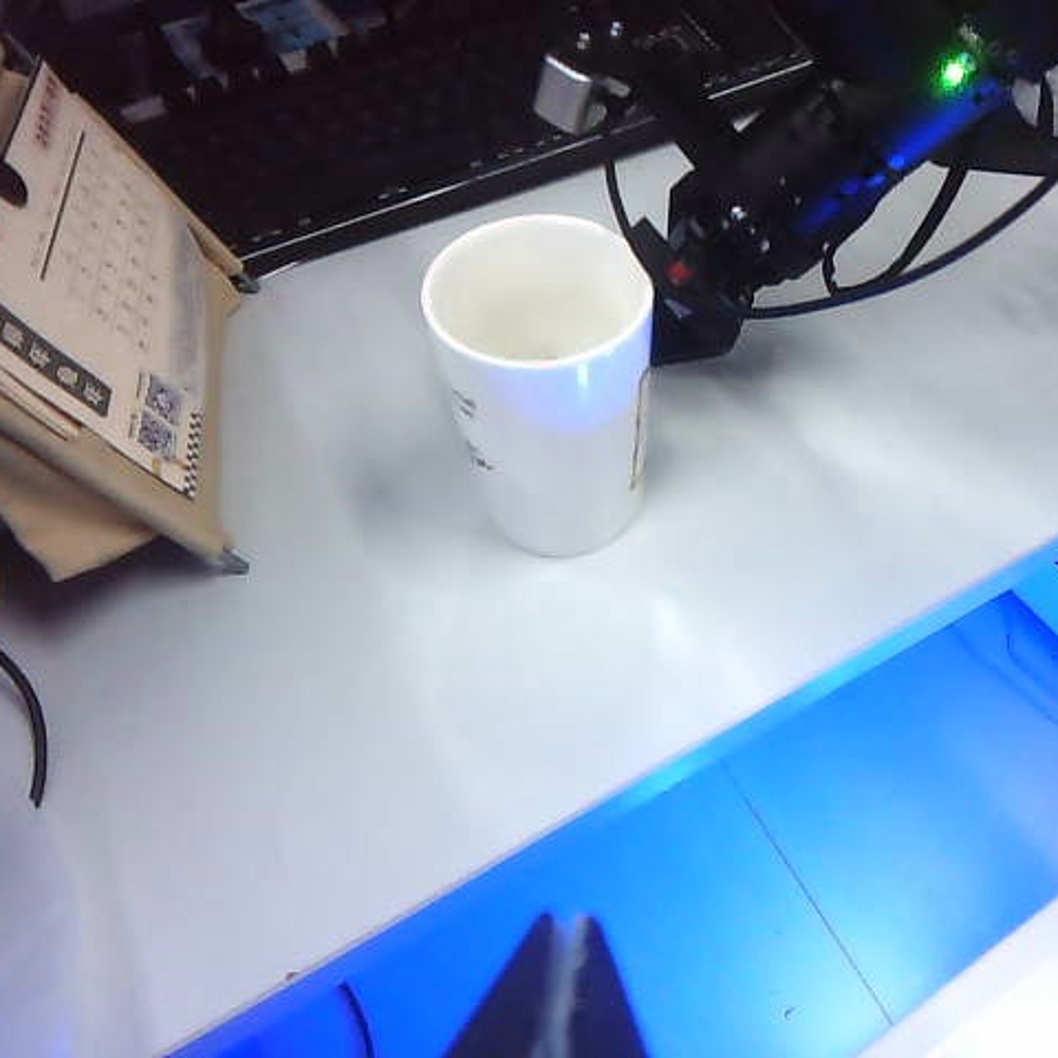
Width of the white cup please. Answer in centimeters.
7.6 cm

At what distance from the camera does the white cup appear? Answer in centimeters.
39.4 cm

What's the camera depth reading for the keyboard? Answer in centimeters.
57.1 cm

